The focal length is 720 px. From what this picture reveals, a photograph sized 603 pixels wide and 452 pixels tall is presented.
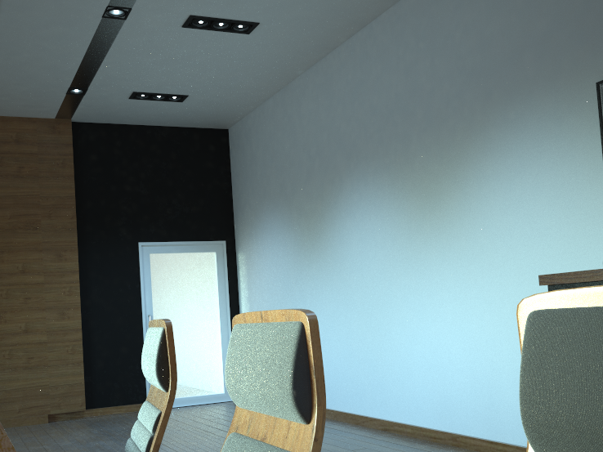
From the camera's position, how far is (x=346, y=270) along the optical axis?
23.5 feet

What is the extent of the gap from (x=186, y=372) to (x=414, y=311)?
4.21 metres

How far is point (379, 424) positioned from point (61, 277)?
4.39m

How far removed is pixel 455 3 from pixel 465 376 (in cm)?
284

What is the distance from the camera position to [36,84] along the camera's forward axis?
7.68m

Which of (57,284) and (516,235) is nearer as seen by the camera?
(516,235)

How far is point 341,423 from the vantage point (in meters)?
7.08

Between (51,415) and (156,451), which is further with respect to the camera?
(51,415)

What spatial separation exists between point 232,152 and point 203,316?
227 centimetres

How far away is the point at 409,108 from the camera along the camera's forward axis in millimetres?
6221

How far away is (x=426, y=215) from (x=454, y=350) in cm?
112

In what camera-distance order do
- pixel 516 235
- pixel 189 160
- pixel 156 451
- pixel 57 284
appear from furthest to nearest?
pixel 189 160 > pixel 57 284 > pixel 516 235 > pixel 156 451

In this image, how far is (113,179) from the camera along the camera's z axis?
9256 millimetres

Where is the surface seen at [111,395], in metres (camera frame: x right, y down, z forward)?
(-2.38, 2.12, 8.85)

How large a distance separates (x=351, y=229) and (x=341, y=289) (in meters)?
0.64

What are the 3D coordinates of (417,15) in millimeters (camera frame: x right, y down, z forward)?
(944, -1724, 6131)

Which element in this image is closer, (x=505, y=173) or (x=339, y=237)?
(x=505, y=173)

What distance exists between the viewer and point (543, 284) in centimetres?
382

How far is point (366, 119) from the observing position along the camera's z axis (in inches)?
269

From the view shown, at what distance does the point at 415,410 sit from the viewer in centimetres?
613

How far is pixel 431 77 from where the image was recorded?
5.96 m

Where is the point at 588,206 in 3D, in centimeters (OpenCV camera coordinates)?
(175, -12, 453)

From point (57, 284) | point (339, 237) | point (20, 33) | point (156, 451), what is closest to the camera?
point (156, 451)
